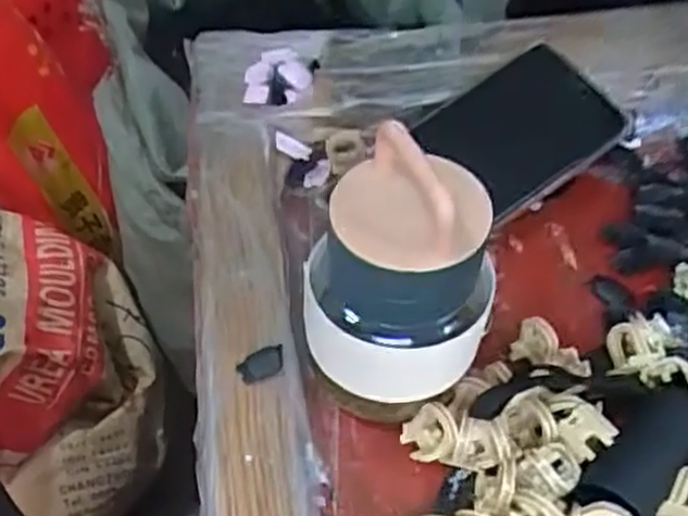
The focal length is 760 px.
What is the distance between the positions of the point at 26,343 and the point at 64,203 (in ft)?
0.798

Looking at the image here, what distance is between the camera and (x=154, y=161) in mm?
699

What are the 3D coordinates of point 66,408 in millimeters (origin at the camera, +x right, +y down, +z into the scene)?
(-315, 170, 823)

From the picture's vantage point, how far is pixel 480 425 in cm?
34.0

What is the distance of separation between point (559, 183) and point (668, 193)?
64 millimetres

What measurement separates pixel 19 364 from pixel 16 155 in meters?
0.255

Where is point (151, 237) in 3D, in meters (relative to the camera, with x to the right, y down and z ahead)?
(-0.201, -0.021, 0.784)

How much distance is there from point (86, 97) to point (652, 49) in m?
0.621

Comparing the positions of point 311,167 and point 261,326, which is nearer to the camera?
point 261,326

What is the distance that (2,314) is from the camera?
759 millimetres

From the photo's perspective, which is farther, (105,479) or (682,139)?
(105,479)

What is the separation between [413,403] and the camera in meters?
0.343

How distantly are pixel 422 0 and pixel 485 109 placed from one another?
450mm

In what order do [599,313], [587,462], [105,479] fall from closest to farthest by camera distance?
[587,462] → [599,313] → [105,479]

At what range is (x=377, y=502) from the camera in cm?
32.9

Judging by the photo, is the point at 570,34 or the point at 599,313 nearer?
the point at 599,313

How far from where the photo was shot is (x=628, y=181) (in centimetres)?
45.7

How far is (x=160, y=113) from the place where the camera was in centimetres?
69.6

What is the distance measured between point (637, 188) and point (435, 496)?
0.219 meters

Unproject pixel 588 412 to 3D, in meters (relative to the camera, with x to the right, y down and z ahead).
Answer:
(0.104, 0.068, 0.337)

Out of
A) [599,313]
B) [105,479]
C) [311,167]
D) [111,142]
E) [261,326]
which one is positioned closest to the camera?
[261,326]

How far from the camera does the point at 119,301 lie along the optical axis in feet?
2.920

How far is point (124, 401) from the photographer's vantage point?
0.877m
